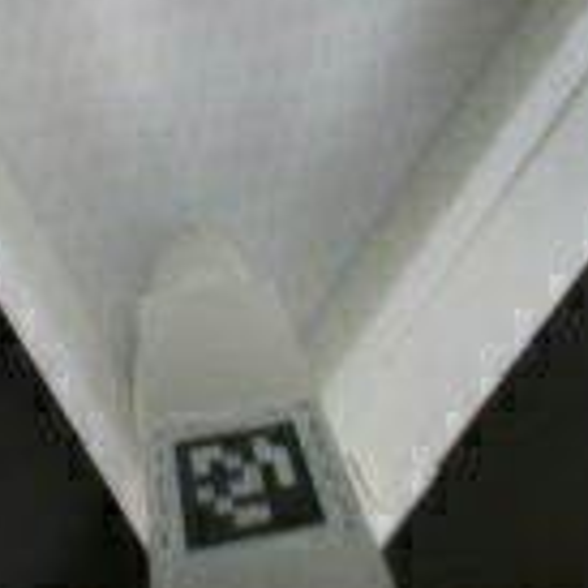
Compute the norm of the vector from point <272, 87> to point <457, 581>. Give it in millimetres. 101
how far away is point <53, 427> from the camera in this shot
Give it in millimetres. 181
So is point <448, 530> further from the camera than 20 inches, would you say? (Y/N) N
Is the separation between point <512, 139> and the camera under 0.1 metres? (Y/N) N
